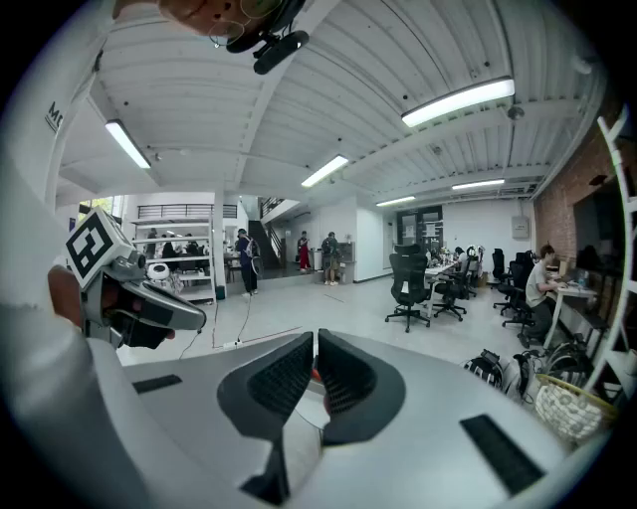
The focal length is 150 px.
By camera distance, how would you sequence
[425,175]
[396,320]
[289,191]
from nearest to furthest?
[396,320] < [425,175] < [289,191]

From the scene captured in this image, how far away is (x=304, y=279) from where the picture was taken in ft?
13.921

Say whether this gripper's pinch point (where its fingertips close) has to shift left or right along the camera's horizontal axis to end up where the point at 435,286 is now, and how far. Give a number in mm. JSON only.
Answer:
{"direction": "right", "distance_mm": 1817}

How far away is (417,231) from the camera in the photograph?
443.2cm

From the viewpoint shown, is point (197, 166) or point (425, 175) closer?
point (197, 166)

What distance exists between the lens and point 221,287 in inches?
113.53

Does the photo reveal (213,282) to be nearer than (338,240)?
Yes

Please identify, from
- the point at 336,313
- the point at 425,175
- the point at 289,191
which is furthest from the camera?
the point at 289,191

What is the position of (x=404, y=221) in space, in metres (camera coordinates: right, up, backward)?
(2.988, 1.265, -4.759)

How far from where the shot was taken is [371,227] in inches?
172.84

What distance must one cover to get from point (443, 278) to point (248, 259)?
370.2cm

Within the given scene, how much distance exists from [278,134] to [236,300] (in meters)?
3.072

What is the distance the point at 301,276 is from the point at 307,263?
74.4 centimetres

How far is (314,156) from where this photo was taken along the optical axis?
2349 mm

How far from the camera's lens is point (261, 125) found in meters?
1.534

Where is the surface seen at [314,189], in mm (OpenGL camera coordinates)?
(-118, 1688, -3535)

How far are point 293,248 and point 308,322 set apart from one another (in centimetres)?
445.3

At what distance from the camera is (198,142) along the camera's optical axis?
153.9 centimetres

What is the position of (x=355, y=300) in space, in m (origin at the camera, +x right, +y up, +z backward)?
(0.739, -0.867, -2.898)

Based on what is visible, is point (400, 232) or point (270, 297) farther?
point (400, 232)

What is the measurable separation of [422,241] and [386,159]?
332.0cm

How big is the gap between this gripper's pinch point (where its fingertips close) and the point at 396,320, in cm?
238.7

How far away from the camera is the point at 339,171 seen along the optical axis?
9.216 feet

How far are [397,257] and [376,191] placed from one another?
2955mm

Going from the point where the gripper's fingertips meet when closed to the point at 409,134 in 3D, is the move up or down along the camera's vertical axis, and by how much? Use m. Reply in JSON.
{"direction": "up", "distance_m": 1.848}

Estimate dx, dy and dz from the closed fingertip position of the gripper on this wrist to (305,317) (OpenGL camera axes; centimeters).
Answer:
(-20.7, -89.0, -214.8)

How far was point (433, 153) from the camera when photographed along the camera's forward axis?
76.40 inches
